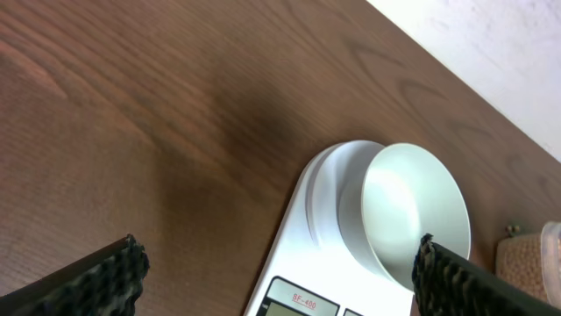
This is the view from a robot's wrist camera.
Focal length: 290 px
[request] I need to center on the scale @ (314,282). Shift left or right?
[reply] right
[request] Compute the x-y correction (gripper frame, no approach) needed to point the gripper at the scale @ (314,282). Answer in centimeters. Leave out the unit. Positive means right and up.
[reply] [2.7, -12.5]
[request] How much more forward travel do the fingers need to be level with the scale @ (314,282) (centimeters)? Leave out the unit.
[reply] 9.7
